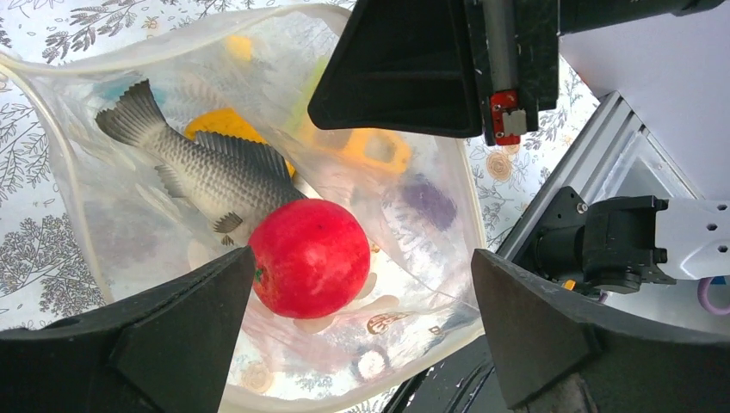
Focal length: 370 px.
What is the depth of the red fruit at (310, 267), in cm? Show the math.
Actual span: about 7.3 cm
Opposite edges: (304, 199), (316, 318)
Span in the image = sqrt((316 - 304)^2 + (318 - 199)^2) = 120 px
Distance = focal length * actual span / span in the image = 370 * 7.3 / 120 = 22.5 cm
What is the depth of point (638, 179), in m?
0.560
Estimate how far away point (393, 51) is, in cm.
13.4
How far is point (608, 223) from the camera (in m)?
0.353
